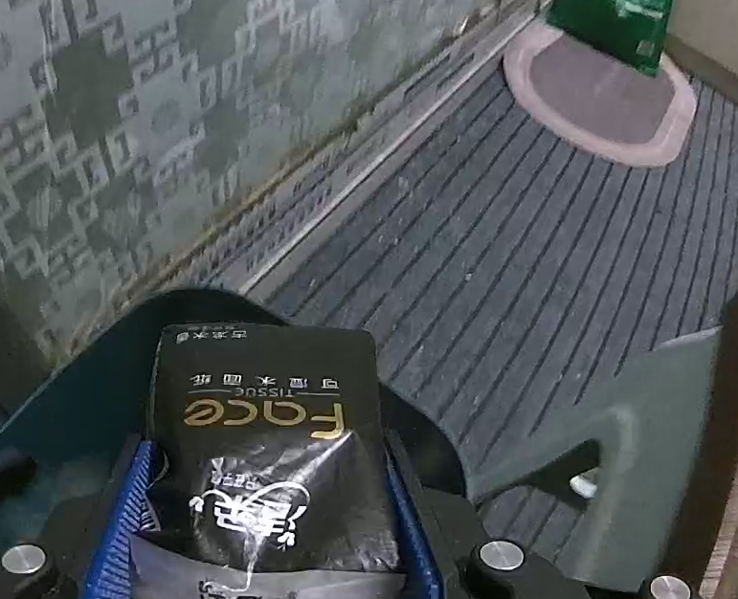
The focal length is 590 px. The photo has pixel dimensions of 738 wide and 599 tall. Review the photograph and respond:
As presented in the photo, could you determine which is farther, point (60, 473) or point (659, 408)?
point (60, 473)

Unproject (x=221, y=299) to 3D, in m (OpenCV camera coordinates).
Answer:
(-0.085, 0.000, 0.331)

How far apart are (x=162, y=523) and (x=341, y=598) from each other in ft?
0.11

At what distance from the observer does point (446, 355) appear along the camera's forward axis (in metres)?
0.66

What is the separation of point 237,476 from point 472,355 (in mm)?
588

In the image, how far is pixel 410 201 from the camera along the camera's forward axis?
0.79 m

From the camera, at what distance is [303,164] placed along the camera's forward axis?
615 millimetres

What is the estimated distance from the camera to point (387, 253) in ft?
2.40

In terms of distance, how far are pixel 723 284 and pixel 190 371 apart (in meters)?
0.91

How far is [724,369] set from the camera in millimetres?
161

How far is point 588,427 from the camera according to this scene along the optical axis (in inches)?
10.06

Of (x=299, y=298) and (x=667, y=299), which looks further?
(x=667, y=299)

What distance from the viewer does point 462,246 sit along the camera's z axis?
0.76 metres

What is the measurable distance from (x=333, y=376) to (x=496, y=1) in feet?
3.16

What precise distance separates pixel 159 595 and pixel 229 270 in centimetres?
51.0

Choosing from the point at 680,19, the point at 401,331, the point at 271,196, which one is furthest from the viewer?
the point at 680,19

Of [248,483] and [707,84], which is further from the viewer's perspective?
[707,84]

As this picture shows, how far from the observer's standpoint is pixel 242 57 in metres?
0.42

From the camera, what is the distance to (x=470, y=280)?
725 mm

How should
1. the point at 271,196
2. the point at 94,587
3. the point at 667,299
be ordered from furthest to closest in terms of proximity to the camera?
the point at 667,299 > the point at 271,196 > the point at 94,587

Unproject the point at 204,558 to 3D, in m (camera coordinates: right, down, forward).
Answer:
(-0.025, 0.042, 0.086)

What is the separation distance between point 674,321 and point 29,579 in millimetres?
828

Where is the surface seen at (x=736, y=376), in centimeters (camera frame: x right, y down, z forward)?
(11.2, 2.3, 15.1)
